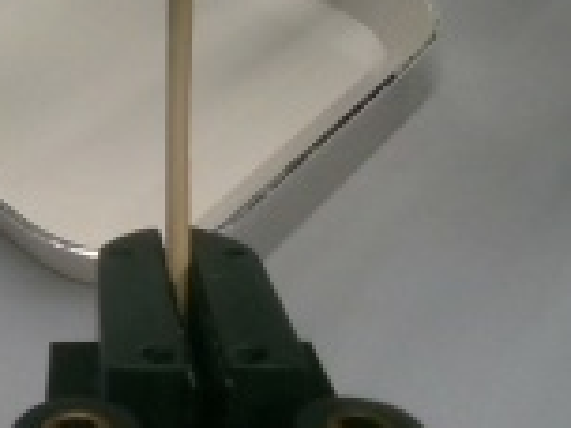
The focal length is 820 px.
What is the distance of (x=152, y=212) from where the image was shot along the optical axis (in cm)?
18.8

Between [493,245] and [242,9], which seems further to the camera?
[242,9]

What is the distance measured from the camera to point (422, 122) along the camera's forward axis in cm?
24.0

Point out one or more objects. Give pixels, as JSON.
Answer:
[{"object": "thin wooden skewer", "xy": [178, 99]}]

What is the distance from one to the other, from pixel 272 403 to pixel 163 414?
0.034 ft

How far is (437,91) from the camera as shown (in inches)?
9.90

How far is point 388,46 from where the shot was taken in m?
0.25

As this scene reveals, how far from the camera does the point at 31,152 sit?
190 mm

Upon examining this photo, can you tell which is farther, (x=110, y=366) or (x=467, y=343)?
(x=467, y=343)

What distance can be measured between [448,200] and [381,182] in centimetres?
1.7

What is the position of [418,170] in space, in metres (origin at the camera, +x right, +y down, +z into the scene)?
(0.033, -0.011, 0.225)

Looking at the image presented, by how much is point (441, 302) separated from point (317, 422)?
12.7 centimetres

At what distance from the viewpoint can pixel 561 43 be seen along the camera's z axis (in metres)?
0.28

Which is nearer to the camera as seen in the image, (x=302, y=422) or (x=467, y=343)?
(x=302, y=422)

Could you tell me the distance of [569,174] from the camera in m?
0.24

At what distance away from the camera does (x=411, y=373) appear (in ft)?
0.59

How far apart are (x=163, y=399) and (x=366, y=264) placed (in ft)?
0.41

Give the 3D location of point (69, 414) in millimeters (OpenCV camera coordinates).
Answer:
(-19, 18, 70)
